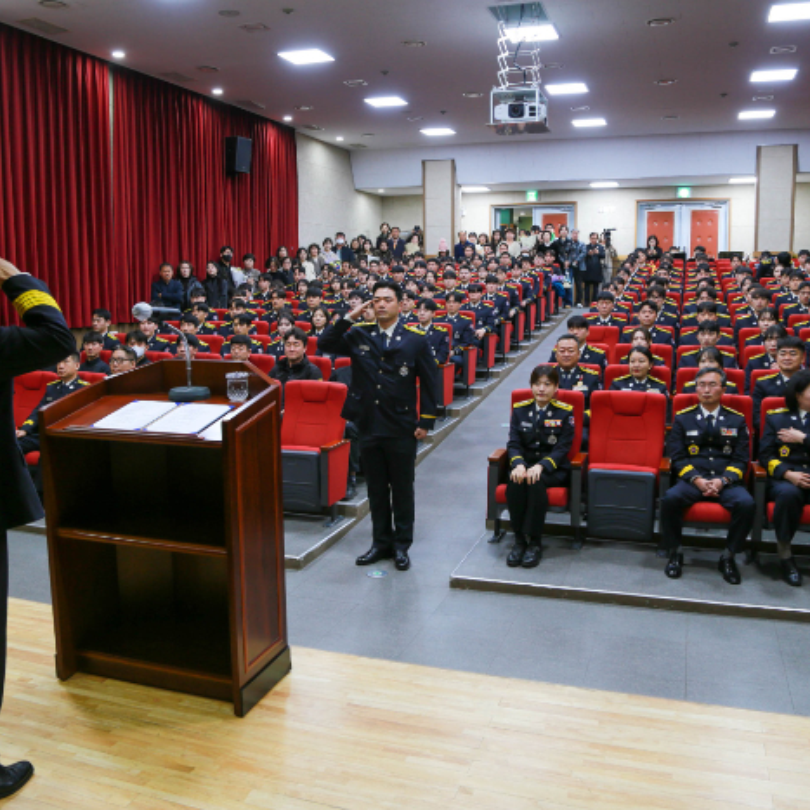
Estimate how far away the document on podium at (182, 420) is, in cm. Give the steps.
Edge pixels: (145, 428), (229, 406)
Actual span ~ 25.1 cm
Apparent span = sqrt((229 - 145)**2 + (428 - 406)**2) = 87 px
Focal length ~ 830 px
Depth = focal length * actual span / apparent span = 830 * 25.1 / 87 = 239.5 cm
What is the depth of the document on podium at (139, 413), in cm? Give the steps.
Edge pixels: (92, 425), (176, 403)
Actual span ~ 25.5 cm
Apparent span = sqrt((176 - 92)**2 + (425 - 403)**2) = 87 px
Depth = focal length * actual span / apparent span = 830 * 25.5 / 87 = 243.3 cm
